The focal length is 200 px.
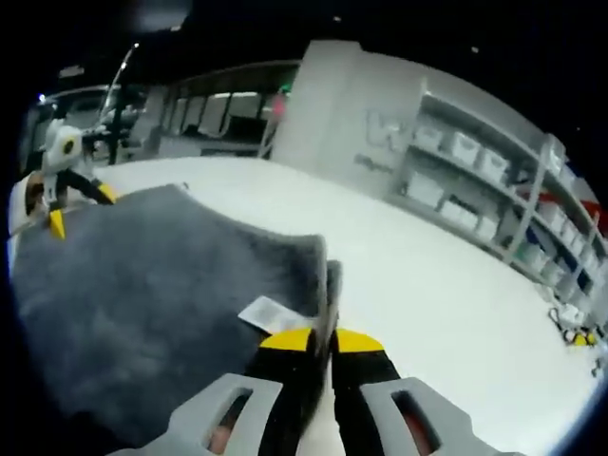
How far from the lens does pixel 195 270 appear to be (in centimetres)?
14.7

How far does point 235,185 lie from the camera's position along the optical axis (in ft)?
1.39

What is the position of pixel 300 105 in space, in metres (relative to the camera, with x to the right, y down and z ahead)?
(-0.187, -1.629, 2.142)

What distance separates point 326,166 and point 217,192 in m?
2.20

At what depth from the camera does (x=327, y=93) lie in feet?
6.60

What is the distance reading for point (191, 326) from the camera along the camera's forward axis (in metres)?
0.10

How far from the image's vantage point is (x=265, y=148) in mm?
2397

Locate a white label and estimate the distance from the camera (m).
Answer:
(270, 313), 0.131 m

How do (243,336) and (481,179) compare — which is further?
(481,179)

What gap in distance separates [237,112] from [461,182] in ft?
12.66

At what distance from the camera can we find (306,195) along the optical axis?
510mm

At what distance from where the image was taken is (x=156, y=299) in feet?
0.35

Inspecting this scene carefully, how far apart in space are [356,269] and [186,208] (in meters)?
0.25

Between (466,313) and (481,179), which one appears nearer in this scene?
(466,313)

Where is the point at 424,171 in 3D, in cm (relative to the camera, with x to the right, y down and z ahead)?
(125.7, -75.4, 202.1)

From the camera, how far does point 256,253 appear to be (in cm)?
19.0

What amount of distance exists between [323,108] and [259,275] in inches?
98.23

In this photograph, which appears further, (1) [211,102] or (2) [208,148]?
(1) [211,102]
